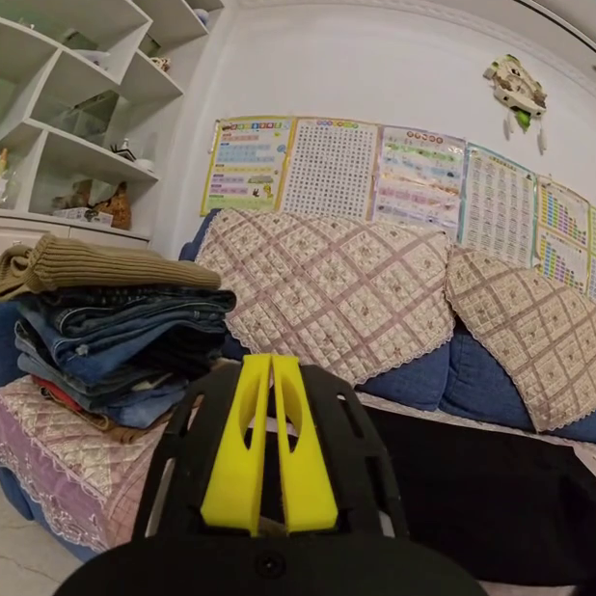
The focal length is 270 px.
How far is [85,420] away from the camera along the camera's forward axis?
1.851 feet

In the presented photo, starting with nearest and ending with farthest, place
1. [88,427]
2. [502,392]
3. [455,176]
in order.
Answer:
[88,427], [502,392], [455,176]

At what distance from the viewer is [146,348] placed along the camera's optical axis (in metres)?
0.624

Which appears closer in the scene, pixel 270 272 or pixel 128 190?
pixel 270 272

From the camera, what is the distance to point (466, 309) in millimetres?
1349

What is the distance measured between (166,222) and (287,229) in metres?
1.259

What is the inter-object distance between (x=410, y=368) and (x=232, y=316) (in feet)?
3.006

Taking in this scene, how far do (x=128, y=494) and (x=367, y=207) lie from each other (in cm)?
222.8

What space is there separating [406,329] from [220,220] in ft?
4.296

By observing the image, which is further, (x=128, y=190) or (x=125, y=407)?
(x=128, y=190)

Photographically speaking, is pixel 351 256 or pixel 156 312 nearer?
pixel 156 312

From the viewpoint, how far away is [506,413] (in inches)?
43.78

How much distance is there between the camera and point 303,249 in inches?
59.66

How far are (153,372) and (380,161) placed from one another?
222.5 centimetres

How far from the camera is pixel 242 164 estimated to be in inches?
91.22

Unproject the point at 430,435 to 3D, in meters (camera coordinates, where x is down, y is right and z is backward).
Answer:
(0.523, 0.550, -0.924)

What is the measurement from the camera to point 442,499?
0.560 meters

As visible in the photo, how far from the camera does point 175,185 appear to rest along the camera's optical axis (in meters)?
2.215

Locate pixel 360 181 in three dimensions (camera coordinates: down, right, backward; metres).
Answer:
(-0.949, 0.504, -2.113)

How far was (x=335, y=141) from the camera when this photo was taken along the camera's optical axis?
7.118ft

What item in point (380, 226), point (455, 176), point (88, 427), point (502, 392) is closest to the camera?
point (88, 427)

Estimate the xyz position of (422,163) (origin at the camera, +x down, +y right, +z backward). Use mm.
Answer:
(-1137, 1021, -2017)

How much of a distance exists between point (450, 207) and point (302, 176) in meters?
1.216
